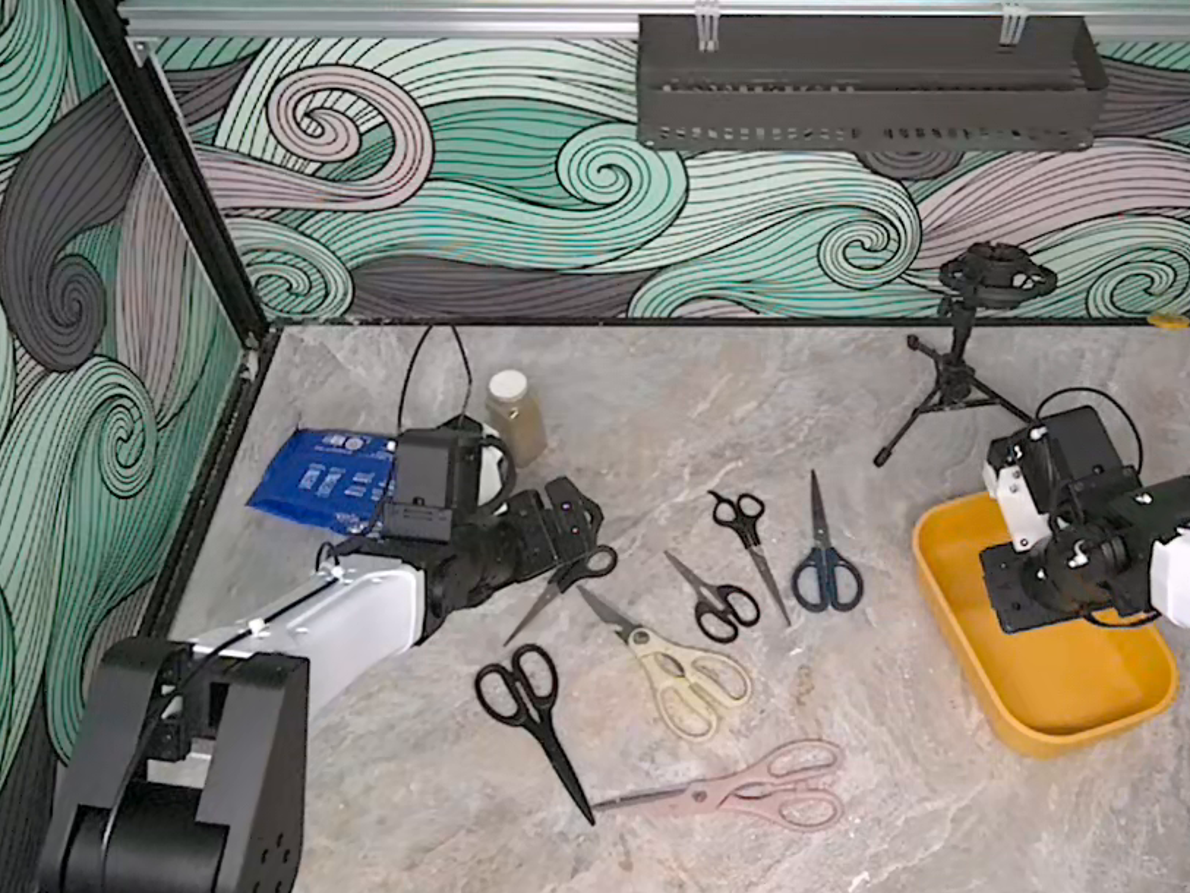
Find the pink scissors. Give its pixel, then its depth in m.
(776, 786), 0.885 m
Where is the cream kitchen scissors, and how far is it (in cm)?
(687, 685), 93.8 cm
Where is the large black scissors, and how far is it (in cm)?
(523, 693), 94.0 cm
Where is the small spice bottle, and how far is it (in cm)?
(518, 417), 104.8 cm
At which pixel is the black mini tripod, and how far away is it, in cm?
(990, 273), 88.6 cm
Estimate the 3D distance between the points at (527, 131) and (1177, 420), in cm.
75.7
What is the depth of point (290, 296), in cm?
125.5
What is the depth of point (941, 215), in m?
1.175
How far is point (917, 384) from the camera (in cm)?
118.6
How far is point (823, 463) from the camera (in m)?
1.115
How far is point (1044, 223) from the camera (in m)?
1.183
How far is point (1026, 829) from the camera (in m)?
0.870
